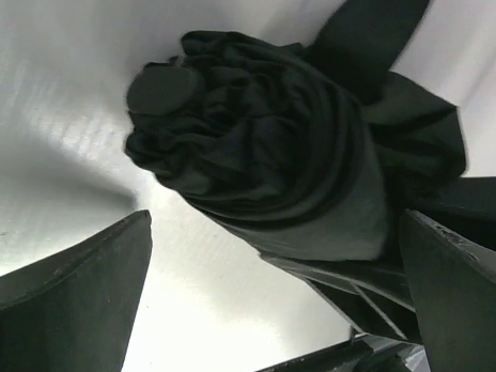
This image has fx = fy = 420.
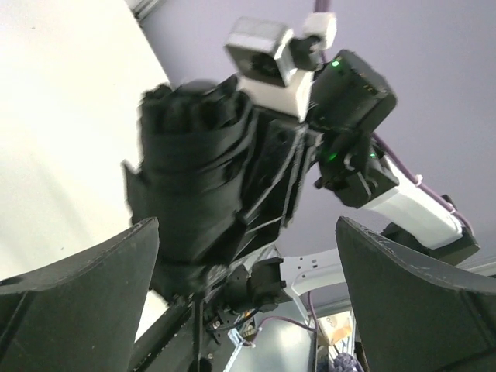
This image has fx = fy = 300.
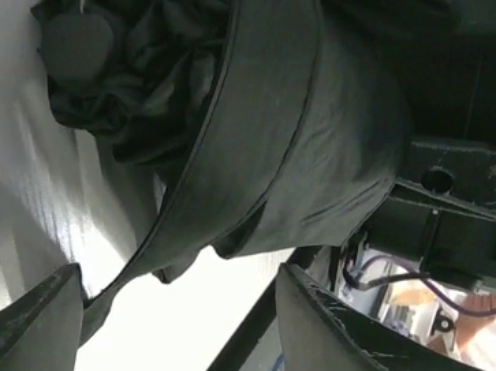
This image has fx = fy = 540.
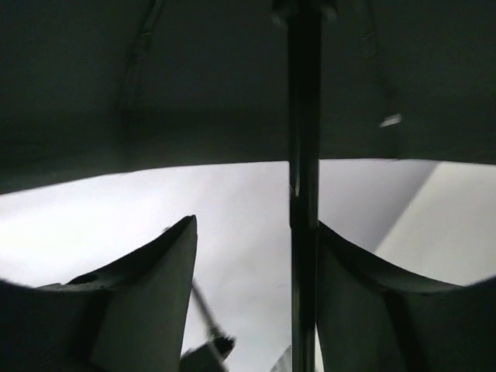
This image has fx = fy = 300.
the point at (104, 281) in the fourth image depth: 8 centimetres
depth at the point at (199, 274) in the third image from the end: 20 centimetres
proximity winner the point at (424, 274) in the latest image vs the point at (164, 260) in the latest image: the point at (164, 260) in the latest image
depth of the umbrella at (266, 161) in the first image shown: 11 centimetres
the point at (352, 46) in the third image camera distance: 15 centimetres
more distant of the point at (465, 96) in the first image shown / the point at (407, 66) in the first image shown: the point at (465, 96) in the first image shown
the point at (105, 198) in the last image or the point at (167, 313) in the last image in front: the point at (167, 313) in the last image
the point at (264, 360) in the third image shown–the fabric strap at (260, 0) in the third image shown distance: 33 centimetres
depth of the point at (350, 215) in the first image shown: 12 centimetres
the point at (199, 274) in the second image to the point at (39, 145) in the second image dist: 38 centimetres
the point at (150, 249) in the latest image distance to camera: 10 centimetres
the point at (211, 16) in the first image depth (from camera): 13 centimetres
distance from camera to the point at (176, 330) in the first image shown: 22 centimetres
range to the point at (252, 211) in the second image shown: 21 centimetres
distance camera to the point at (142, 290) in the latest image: 8 centimetres
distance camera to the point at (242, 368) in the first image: 30 centimetres
